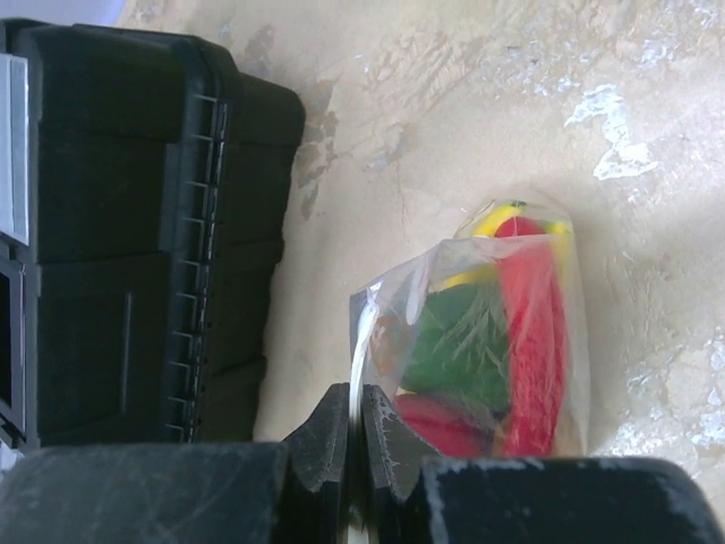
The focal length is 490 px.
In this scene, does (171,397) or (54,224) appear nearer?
(54,224)

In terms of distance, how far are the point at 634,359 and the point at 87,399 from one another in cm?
35.7

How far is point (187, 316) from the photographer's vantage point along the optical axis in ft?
1.176

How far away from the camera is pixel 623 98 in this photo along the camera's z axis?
11.32 inches

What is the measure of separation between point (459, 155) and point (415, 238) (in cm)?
6.9

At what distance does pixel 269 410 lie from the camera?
490 millimetres

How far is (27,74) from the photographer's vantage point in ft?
0.849

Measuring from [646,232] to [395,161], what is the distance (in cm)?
17.8

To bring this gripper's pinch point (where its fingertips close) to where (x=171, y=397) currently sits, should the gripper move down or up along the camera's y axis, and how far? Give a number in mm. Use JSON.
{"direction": "down", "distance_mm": 58}

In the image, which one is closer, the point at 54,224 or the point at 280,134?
the point at 54,224

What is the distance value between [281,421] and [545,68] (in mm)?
379

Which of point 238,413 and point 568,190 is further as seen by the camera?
point 238,413

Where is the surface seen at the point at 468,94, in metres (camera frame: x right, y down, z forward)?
(0.073, -0.122, 0.339)

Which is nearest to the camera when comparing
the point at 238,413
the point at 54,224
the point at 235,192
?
the point at 54,224

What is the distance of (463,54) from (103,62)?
22.6 centimetres

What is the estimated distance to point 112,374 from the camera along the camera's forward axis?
0.338 m

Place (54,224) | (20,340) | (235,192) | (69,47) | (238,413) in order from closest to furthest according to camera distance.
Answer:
(69,47) < (54,224) < (20,340) < (235,192) < (238,413)

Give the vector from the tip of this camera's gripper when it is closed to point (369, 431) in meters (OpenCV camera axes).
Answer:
(0.003, -0.005, -0.045)

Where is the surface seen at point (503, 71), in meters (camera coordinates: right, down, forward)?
(0.093, -0.132, 0.324)

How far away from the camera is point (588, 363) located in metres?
0.311

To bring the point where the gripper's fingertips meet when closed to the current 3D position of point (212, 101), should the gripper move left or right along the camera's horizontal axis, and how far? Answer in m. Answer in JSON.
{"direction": "left", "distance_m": 0.095}

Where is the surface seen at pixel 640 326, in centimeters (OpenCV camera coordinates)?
(17.0, 3.4, 29.7)

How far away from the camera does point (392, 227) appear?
38.6 cm

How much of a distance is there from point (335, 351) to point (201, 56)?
0.828 feet

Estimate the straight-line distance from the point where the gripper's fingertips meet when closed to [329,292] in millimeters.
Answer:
285

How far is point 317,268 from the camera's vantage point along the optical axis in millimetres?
433

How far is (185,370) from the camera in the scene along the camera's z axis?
0.371 m
